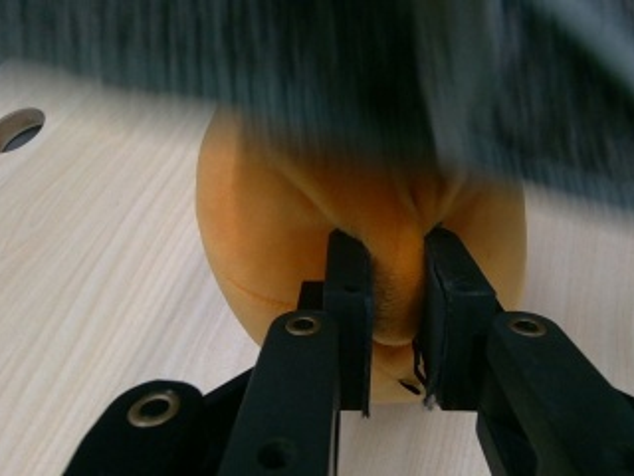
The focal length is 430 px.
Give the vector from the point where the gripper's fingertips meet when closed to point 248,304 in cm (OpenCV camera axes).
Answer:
(-3.8, 1.1, 1.1)

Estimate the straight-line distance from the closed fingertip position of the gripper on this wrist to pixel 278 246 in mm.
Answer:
30

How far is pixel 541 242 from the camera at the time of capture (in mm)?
217

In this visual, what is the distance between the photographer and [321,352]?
6.5 cm

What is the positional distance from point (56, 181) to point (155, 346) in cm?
16.2

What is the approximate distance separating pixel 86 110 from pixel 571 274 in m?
0.366

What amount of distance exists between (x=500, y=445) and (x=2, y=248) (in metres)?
0.323

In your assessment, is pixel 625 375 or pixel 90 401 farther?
pixel 90 401

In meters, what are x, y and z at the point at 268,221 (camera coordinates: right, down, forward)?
(-0.011, -0.004, 0.103)

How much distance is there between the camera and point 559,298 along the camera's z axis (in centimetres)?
19.9

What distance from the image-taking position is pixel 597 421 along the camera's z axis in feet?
0.160

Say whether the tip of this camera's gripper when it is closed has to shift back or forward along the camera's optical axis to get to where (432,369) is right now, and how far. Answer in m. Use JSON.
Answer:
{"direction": "back", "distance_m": 0.030}

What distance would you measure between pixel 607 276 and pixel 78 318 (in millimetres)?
282

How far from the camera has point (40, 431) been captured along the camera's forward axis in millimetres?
220

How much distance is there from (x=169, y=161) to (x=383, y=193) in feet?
0.811

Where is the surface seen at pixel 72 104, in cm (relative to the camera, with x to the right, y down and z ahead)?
(-19.8, -10.9, 36.6)

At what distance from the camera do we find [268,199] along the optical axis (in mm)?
100

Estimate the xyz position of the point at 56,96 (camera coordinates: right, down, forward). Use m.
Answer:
(-0.217, -0.119, 0.378)

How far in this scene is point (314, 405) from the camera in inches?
2.16

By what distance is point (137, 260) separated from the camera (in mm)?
265

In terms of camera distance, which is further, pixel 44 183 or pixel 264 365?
pixel 44 183

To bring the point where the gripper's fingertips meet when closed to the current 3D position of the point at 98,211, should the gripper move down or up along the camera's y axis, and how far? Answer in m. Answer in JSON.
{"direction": "up", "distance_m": 0.025}

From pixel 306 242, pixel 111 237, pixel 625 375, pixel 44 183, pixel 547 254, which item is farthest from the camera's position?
pixel 44 183

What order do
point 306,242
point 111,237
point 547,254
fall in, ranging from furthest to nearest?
point 111,237 > point 547,254 > point 306,242

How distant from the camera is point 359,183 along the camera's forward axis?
90 mm

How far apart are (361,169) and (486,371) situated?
0.151 ft

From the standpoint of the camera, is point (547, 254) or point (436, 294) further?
point (547, 254)
